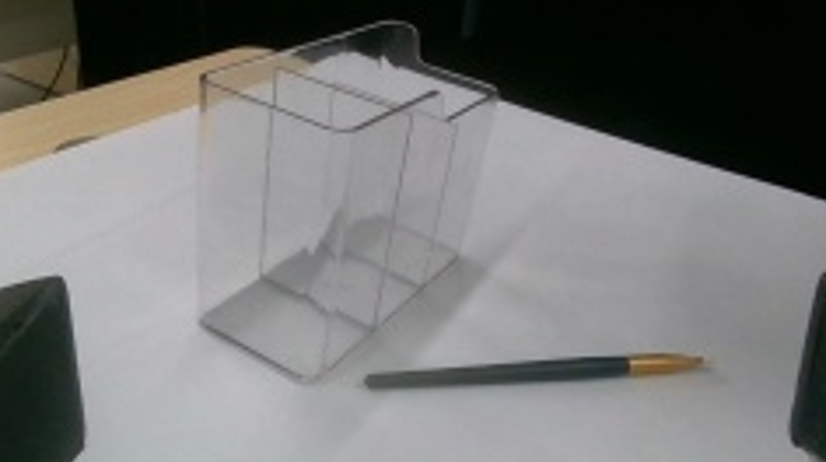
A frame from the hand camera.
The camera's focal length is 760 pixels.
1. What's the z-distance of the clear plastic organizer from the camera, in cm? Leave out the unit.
23.7
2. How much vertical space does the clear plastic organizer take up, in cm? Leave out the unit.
10.0
